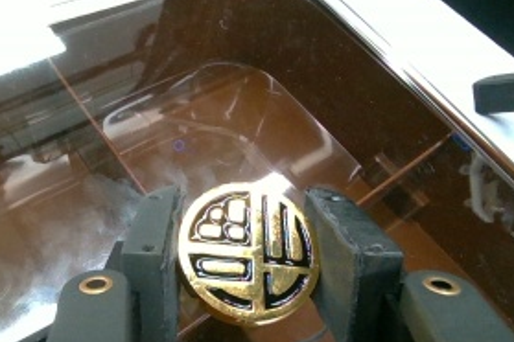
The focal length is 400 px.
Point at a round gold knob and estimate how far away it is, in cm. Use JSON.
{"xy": [247, 254], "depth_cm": 9.3}
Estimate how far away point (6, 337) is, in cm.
16.3
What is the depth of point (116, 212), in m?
0.20
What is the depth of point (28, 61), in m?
0.17
